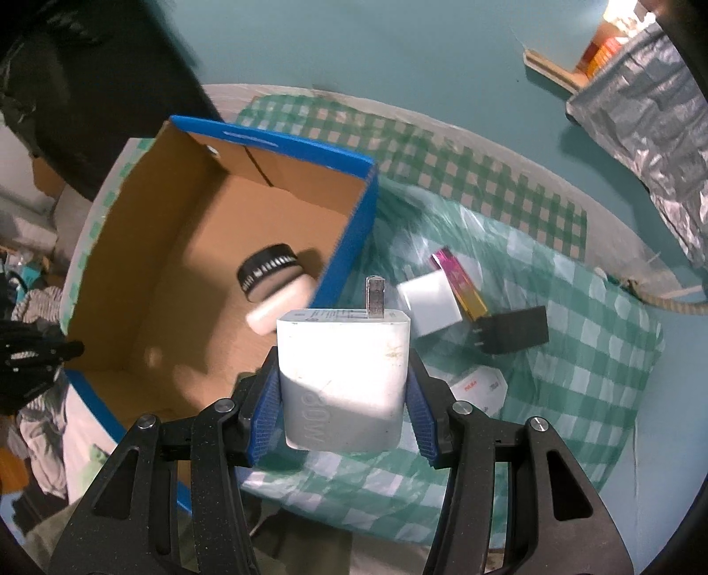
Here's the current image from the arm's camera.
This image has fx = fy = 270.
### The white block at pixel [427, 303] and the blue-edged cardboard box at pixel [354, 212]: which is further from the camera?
The white block

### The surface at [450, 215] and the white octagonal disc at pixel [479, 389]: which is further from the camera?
The surface at [450, 215]

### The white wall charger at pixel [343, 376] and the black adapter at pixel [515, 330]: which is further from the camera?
The black adapter

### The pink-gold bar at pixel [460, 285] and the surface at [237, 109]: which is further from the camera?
The surface at [237, 109]

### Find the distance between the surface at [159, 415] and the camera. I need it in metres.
Approximately 0.228 m

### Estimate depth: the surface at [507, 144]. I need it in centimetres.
Approximately 54.9 cm

